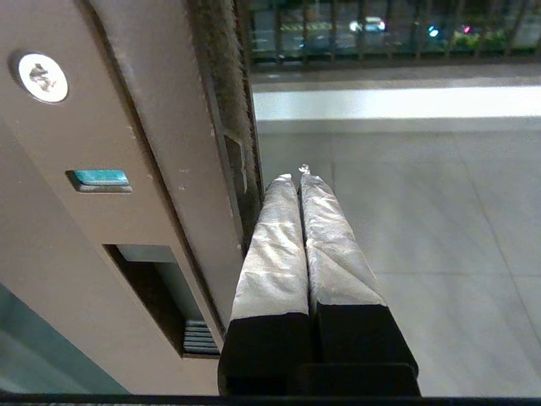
camera depth of the point at (371, 136):
1.9 meters
real distance the point at (380, 161) to the point at (493, 390):
1.1 meters
distant one of the point at (537, 214), the point at (360, 130):
the point at (360, 130)
lens-to-point at (432, 382) distance:
1.1 meters
greater camera distance (the point at (493, 390), the point at (380, 161)):
the point at (380, 161)
point-to-point distance the point at (360, 130)–the point at (510, 384):
1.3 meters
the point at (510, 384) camera range:
1.1 meters
Distance (the point at (537, 214), the point at (371, 136)):
0.8 meters
